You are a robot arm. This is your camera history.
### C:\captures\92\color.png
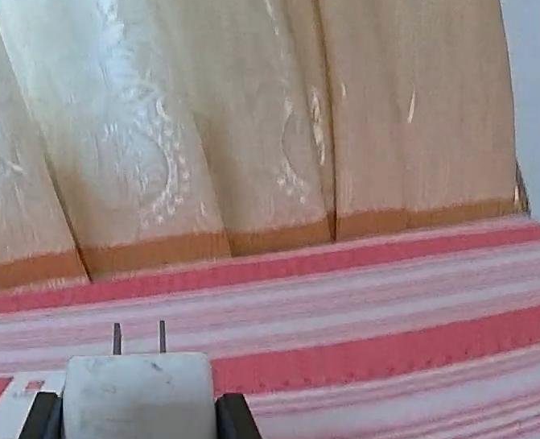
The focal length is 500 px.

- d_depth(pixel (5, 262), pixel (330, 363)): 15.1 centimetres
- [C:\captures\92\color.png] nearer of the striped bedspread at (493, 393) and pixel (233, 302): The striped bedspread at (493, 393)
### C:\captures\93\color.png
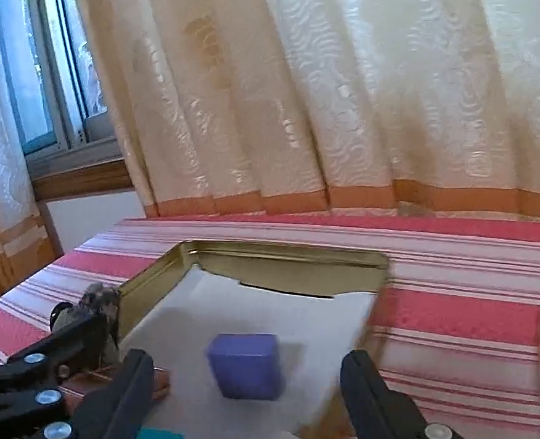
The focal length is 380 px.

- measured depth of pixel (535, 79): 32.2 centimetres
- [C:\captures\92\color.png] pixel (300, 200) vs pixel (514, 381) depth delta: 24.0 centimetres
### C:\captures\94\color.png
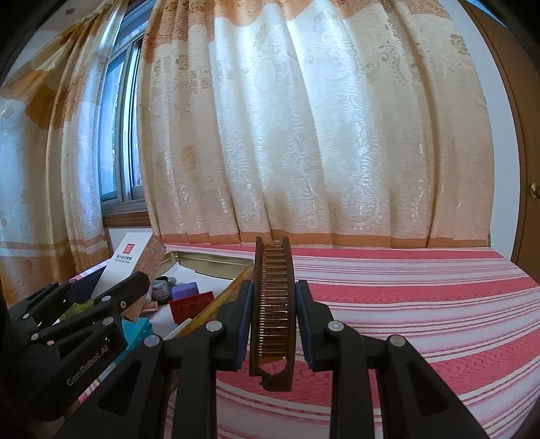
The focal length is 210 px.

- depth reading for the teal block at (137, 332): 17.7 centimetres
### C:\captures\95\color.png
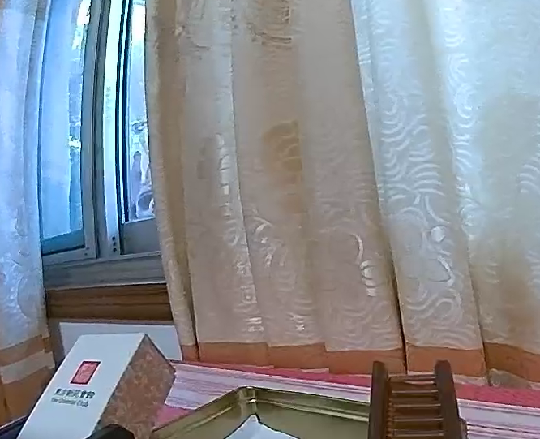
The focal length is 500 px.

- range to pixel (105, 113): 98.8 centimetres
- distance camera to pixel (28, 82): 94.9 centimetres
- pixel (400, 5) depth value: 47.9 centimetres
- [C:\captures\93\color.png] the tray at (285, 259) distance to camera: 31.2 centimetres
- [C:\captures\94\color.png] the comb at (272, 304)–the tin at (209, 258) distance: 28.3 centimetres
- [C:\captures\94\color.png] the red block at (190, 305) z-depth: 25.1 centimetres
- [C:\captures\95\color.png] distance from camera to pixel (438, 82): 49.3 centimetres
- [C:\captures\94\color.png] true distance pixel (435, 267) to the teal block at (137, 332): 52.6 centimetres
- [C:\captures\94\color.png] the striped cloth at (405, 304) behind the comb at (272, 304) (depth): 14.5 centimetres
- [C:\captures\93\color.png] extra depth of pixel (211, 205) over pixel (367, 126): 15.6 centimetres
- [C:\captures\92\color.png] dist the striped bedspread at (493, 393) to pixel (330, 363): 11.0 centimetres
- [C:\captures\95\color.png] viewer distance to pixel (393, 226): 49.5 centimetres
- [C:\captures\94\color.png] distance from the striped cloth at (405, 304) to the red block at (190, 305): 30.9 centimetres
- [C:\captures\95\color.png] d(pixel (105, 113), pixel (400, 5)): 68.9 centimetres
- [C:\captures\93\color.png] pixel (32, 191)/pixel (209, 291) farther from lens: Pixel (32, 191)
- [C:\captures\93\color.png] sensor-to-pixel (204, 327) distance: 29.4 centimetres
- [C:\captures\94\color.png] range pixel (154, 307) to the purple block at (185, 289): 6.7 centimetres
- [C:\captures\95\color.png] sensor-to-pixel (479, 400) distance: 42.3 centimetres
